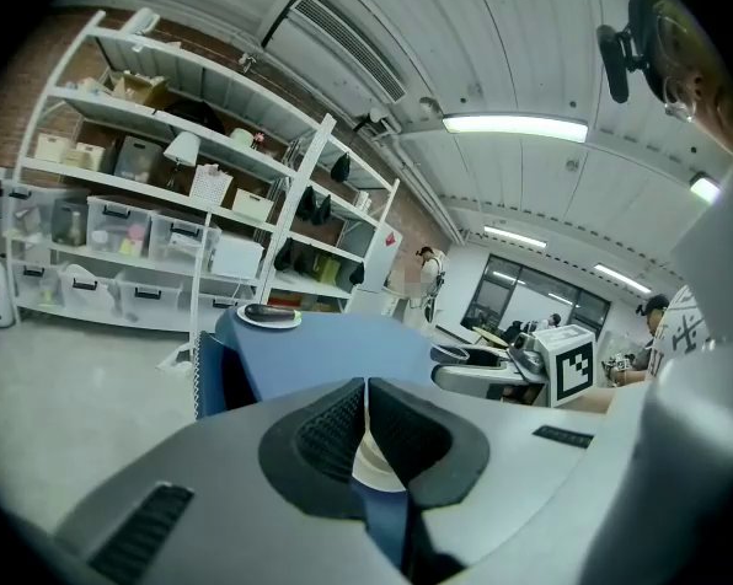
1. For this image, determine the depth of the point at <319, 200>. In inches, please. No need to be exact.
60 inches
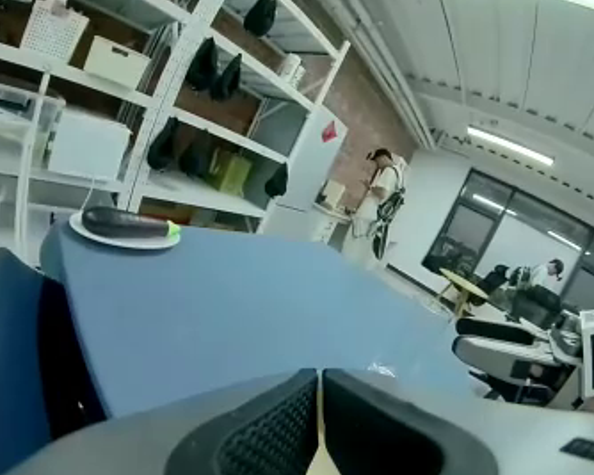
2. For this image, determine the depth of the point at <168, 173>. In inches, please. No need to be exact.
65 inches
